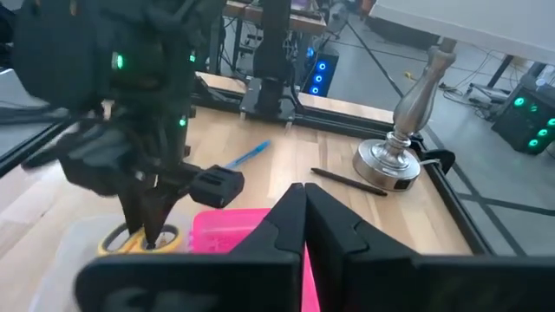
Query: right of the claw: the black pen? (Y/N)
Result: Y.
Query: How far to go forward till I'm level with the black pen?
Result: Around 373 mm.
